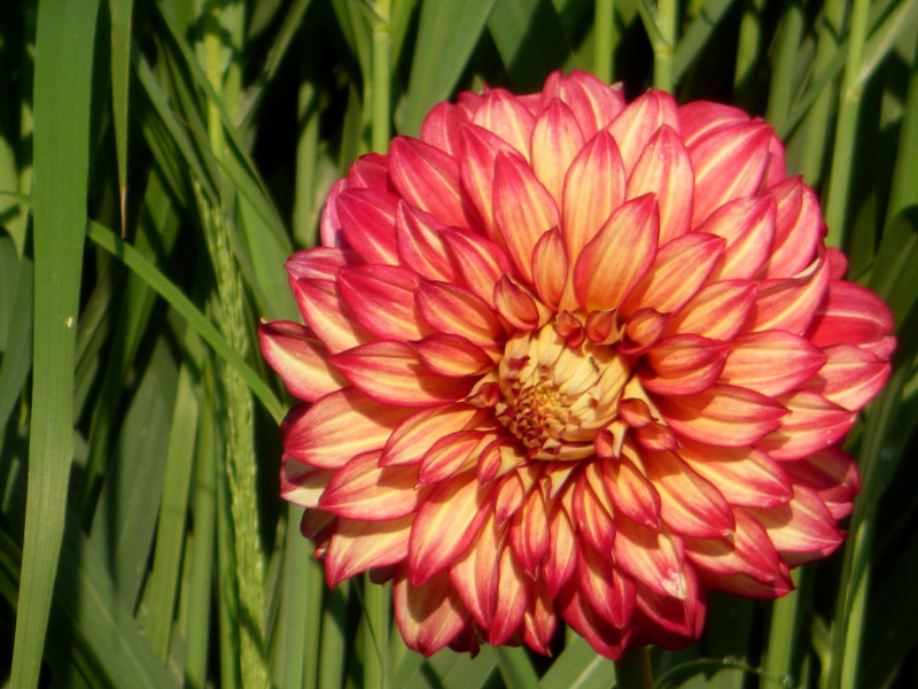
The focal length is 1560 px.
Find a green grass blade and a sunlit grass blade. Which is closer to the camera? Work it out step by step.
Green grass blade: pixel (187, 312), depth ≈ 31.3 cm
Sunlit grass blade: pixel (173, 502), depth ≈ 36.7 cm
Compare the depths: 31.3 < 36.7
Closer: green grass blade
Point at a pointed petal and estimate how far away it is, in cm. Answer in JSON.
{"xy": [398, 376], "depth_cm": 28.7}
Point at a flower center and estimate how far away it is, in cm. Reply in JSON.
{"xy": [558, 392], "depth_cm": 28.6}
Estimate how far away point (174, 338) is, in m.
0.383
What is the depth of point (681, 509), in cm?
27.4
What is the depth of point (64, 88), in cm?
29.9
